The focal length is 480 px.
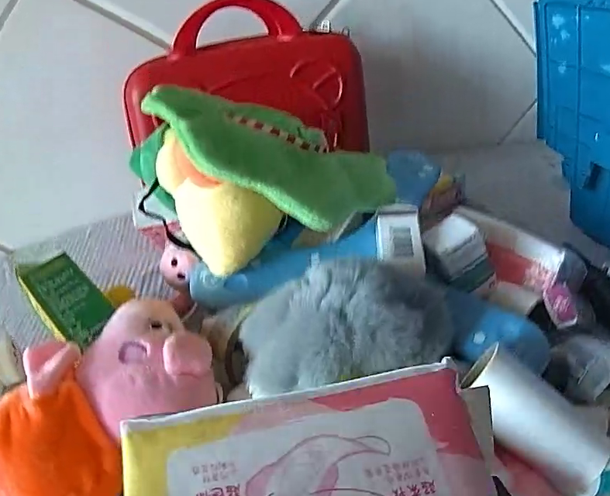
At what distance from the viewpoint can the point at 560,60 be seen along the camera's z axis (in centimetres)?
45.1

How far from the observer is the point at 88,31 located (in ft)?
2.025

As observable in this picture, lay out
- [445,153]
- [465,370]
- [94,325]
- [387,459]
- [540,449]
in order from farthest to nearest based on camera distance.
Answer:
[445,153], [94,325], [465,370], [540,449], [387,459]

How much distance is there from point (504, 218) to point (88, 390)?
0.512 metres

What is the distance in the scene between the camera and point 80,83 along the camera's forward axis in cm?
64.8

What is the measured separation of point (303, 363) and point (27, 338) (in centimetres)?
39.0

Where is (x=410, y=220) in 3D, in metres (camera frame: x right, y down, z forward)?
(0.076, -0.021, 0.342)

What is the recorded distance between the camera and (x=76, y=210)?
732 millimetres

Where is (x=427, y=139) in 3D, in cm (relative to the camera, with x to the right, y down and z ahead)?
(21.9, -20.6, 84.1)

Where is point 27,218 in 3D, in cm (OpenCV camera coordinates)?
(-46.2, -7.3, 70.7)

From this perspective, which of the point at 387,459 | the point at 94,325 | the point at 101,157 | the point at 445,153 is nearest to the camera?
the point at 387,459

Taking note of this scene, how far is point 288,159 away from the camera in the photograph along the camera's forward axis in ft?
1.096

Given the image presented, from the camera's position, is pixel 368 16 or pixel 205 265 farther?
pixel 368 16

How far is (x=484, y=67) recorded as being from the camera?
80.1 cm

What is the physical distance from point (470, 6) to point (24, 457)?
2.909 feet

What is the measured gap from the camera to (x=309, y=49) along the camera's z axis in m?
0.543

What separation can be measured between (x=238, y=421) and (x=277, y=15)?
56.3cm

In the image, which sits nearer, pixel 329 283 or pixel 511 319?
pixel 329 283

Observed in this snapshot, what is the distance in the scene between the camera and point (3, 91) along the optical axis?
2.005 ft

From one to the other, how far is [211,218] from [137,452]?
250 millimetres

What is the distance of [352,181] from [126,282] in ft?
1.059

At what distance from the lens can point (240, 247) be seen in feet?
1.108

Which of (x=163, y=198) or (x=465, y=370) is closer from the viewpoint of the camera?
(x=465, y=370)
